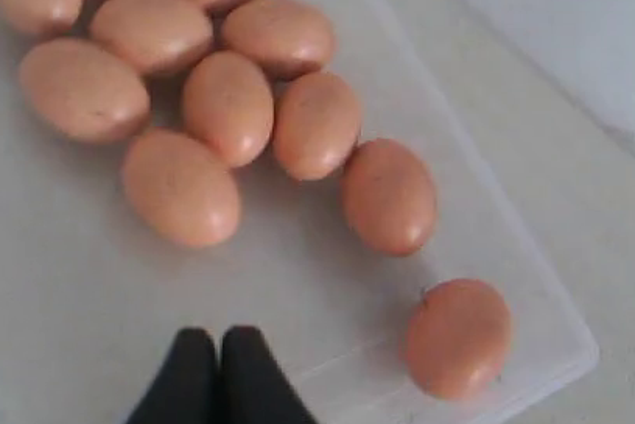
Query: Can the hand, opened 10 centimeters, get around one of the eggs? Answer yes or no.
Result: yes
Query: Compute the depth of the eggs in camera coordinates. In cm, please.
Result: 30.7
